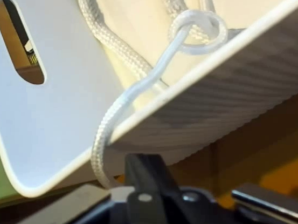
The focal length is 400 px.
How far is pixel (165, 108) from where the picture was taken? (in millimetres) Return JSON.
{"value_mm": 184}
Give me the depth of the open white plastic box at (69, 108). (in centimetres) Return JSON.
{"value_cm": 30.5}
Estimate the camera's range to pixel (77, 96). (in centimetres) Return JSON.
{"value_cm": 32.1}
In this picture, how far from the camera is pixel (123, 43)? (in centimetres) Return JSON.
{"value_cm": 37.5}
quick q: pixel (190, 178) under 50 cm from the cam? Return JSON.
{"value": true}
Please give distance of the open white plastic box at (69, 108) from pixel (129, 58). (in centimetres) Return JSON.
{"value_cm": 8.8}
